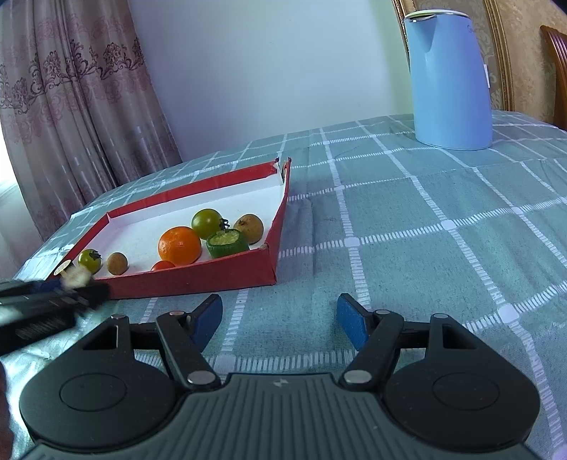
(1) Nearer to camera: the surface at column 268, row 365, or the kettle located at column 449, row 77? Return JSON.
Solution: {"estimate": "surface at column 268, row 365"}
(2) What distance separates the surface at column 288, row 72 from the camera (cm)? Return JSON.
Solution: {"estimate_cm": 97.2}
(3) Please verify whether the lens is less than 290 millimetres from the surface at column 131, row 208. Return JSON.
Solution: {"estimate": false}
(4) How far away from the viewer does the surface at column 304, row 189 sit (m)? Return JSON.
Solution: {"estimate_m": 0.329}
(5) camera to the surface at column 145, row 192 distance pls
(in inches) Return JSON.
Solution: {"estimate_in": 21.1}
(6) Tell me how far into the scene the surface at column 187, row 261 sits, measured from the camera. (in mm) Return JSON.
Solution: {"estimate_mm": 240}
